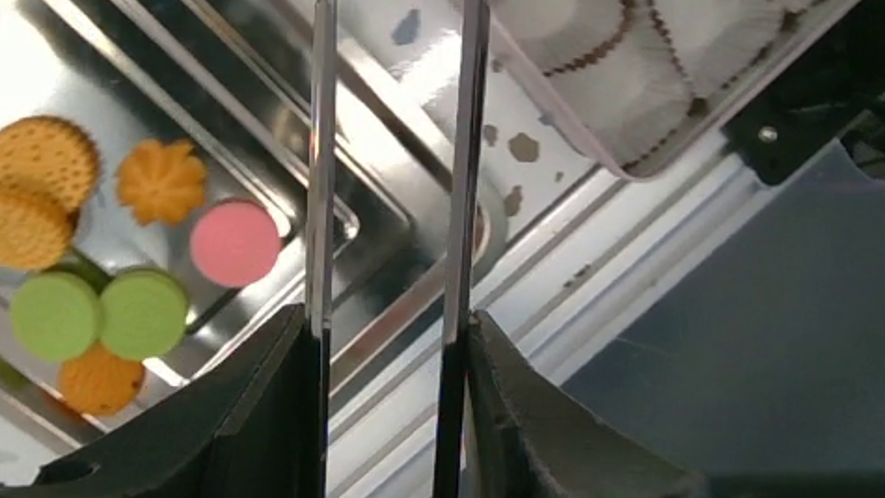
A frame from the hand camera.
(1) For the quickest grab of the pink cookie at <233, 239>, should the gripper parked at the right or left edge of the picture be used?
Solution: left
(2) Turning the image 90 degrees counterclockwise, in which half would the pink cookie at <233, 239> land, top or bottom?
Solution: bottom
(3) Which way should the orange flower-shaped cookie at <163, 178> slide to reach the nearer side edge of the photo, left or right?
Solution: left
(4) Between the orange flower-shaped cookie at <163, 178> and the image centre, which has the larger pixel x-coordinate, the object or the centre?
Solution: the centre
